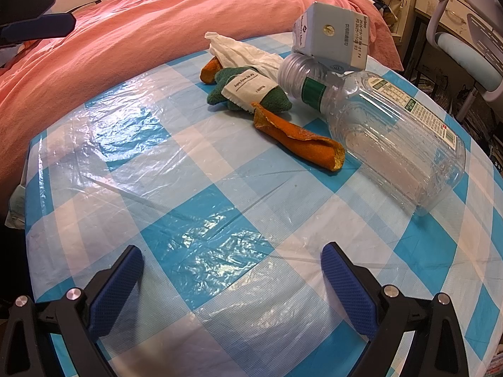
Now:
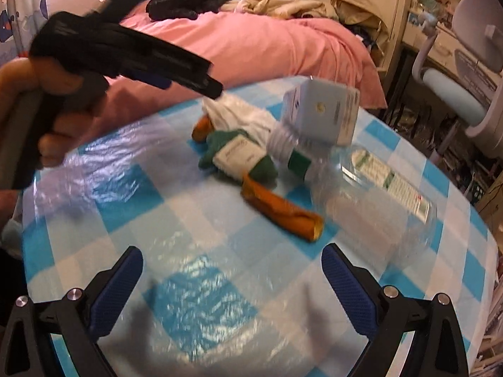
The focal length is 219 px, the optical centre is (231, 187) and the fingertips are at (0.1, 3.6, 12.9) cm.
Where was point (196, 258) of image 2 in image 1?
[203, 190]
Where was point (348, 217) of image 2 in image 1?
[371, 148]
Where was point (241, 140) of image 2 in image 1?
[250, 73]
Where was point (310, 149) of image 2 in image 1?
[323, 76]
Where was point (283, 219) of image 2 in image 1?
[300, 146]
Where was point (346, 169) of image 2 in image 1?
[363, 90]
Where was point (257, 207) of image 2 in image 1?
[271, 136]
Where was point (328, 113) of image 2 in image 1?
[337, 35]
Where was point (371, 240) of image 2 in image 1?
[397, 177]
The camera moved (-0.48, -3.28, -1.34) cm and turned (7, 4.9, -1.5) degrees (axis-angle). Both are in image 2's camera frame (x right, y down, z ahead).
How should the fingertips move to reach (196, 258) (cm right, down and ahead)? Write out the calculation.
In image 1: (203, 190)
Lens distortion: too large to triangulate
Depth by eye ≈ 14.6 cm
Right of the camera ≈ -2.5 cm
Down from the camera ≈ 5.0 cm
Offset = (right, down, depth) - fingertips = (-2.5, 5.0, 14.6) - (0.1, 3.6, 12.9) = (-2.6, 1.4, 1.7) cm
Between the fingers? maybe
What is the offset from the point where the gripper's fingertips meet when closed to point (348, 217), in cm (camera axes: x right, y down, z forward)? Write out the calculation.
In image 1: (371, 148)
Lens distortion: too large to triangulate
Depth by eye ≈ 15.6 cm
Right of the camera ≈ 9.4 cm
Down from the camera ≈ 2.4 cm
Offset = (right, down, depth) - fingertips = (9.4, 2.4, 15.6) - (0.1, 3.6, 12.9) = (9.3, -1.2, 2.7) cm
Between the fingers? no
